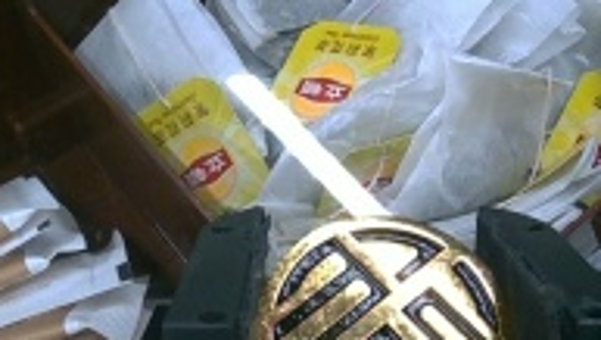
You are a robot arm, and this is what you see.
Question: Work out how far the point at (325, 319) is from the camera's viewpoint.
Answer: Approx. 8.3 cm

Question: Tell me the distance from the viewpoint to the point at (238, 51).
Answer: Approx. 16.9 cm

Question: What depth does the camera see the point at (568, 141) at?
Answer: Approx. 15.6 cm

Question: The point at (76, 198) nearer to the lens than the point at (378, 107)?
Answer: Nope

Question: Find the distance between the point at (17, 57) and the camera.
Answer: Approx. 17.2 cm

